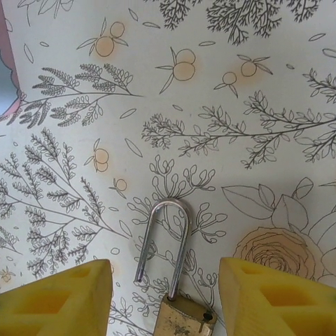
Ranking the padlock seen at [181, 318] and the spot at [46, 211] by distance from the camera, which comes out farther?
spot at [46, 211]
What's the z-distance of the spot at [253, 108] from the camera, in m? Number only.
0.125
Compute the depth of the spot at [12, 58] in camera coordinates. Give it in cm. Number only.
16.9
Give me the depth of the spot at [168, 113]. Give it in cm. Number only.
14.0
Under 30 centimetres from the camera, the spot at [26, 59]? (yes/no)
Yes
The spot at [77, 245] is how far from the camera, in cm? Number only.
17.4
